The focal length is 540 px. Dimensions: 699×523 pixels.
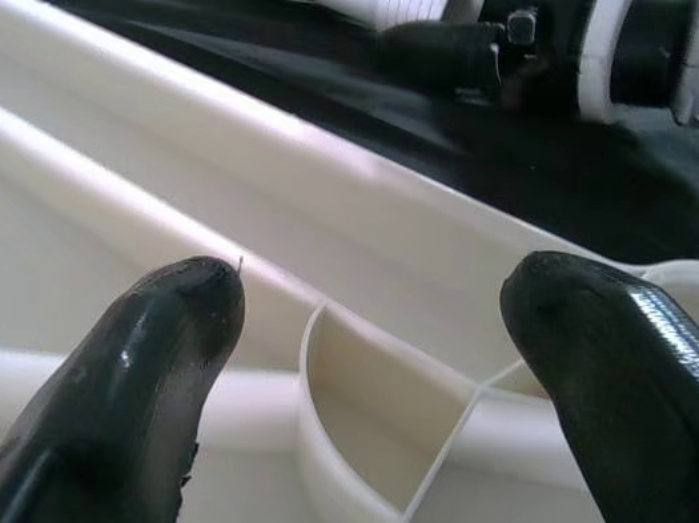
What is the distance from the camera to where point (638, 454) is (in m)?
0.068

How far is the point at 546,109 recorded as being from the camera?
0.252m

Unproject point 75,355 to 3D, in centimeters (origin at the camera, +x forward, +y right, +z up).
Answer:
(6.5, -3.4, -1.2)

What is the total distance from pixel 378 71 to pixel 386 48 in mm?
11

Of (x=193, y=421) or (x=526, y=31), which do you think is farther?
(x=526, y=31)

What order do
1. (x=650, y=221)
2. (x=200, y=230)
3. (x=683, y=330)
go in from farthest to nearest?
(x=650, y=221) > (x=200, y=230) > (x=683, y=330)

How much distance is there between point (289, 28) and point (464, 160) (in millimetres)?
130

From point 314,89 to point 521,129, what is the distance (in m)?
0.097

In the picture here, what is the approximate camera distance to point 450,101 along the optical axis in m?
0.259

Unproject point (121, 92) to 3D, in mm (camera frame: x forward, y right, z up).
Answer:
(202, -87, 65)

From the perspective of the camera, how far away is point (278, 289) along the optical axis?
0.435 feet

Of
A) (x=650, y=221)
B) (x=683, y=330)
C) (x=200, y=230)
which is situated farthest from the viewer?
(x=650, y=221)

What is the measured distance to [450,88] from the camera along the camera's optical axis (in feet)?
0.845

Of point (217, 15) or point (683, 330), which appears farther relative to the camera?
point (217, 15)

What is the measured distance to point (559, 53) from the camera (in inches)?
9.22

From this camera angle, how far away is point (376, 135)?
0.235m

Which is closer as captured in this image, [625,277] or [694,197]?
[625,277]

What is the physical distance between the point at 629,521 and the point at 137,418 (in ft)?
0.203

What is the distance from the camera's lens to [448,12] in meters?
0.274

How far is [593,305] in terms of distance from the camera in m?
0.076

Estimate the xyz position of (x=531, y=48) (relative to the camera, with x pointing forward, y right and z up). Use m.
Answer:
(0.238, 0.080, 0.094)

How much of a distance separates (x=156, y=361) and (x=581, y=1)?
9.16 inches

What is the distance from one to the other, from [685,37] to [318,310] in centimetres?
19.1
